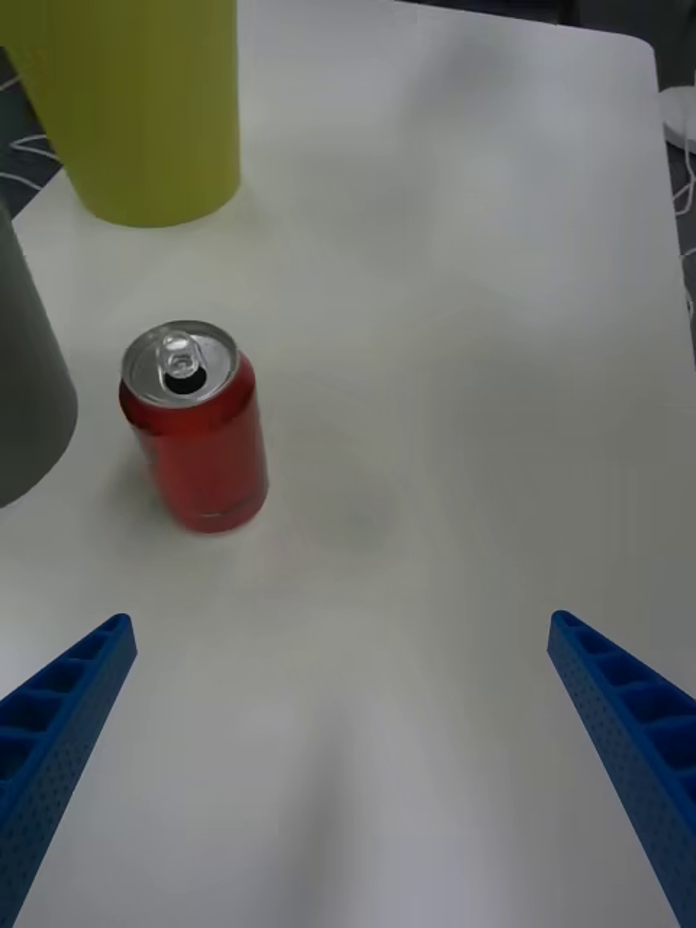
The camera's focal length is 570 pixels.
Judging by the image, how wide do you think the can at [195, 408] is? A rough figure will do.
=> Width-wise, the can at [195, 408] comes in at 6 centimetres.
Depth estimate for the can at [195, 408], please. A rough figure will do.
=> Relative to the camera, the can at [195, 408] sits at a depth of 26 centimetres.
